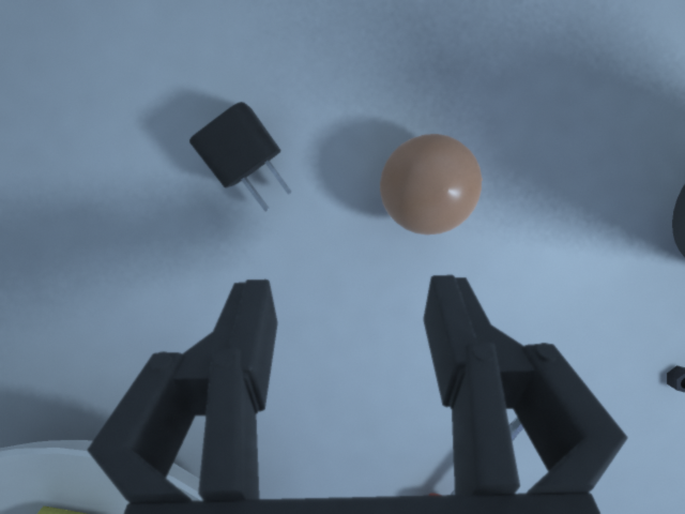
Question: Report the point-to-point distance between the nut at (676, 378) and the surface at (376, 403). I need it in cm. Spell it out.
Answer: Seventeen centimetres

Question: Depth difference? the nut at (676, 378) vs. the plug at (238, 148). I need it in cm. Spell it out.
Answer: Seven centimetres

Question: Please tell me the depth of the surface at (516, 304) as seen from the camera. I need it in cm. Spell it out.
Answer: Twenty-one centimetres

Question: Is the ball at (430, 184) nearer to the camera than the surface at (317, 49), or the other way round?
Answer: The ball at (430, 184)

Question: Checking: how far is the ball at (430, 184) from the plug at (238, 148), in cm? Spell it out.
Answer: Eight centimetres

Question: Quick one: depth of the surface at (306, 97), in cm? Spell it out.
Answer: Seventeen centimetres

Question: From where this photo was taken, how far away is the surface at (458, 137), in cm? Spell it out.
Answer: Eighteen centimetres

